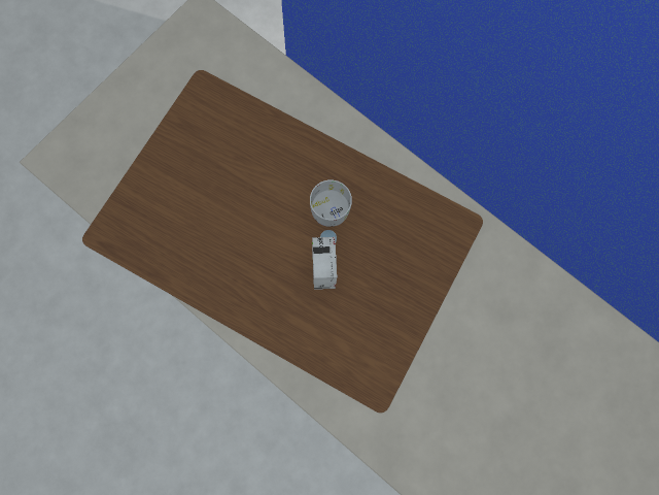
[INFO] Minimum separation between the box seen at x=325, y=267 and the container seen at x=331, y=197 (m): 0.05
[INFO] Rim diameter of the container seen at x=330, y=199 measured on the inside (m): 0.08
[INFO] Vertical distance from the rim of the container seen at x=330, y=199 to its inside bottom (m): 0.05
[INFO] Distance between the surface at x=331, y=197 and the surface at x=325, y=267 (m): 0.20
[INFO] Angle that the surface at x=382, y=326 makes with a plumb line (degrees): 90
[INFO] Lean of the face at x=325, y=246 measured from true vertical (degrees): 90
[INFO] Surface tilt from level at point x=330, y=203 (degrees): 0
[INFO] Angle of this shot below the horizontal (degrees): 76
